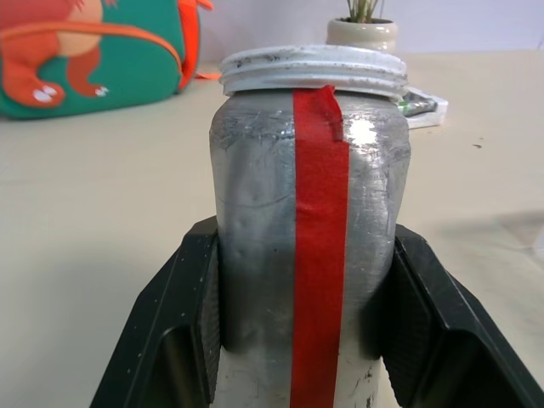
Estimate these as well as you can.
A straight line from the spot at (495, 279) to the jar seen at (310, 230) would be 13.9 cm long.
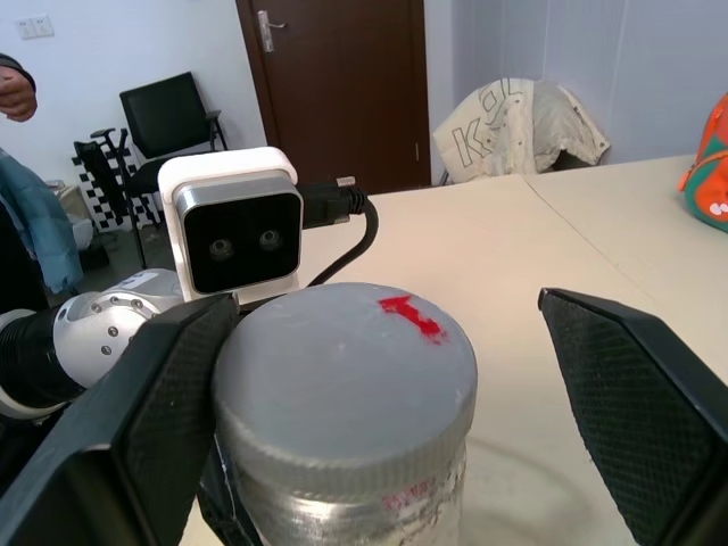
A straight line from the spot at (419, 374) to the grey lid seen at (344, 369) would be 1.4 cm long.
